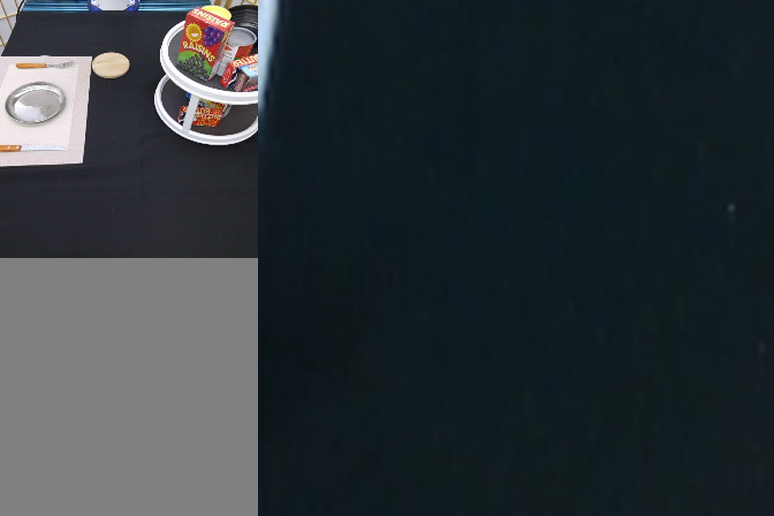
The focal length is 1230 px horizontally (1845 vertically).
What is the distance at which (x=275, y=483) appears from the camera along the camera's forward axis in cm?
31.2

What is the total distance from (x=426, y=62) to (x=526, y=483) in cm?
7.6

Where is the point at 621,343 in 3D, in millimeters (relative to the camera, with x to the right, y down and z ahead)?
(27, 14, 313)

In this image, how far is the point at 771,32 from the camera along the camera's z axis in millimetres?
316

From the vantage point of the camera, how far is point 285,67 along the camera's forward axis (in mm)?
314

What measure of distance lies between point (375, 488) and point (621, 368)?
66mm

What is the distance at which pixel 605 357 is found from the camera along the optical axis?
1.026 ft

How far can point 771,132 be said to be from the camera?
0.32 m

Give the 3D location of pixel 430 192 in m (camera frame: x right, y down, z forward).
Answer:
(-0.022, -0.011, 0.314)

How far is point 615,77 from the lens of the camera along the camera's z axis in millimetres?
315

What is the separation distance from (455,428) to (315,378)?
3.7 centimetres

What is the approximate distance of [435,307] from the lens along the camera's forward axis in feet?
1.03

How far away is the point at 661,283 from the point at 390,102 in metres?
0.08

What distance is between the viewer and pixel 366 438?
0.31m

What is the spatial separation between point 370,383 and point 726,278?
92mm

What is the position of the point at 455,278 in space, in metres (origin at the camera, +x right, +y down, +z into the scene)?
(-0.015, 0.003, 0.313)

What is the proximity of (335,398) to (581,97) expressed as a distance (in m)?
0.08

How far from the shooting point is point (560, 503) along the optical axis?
312mm
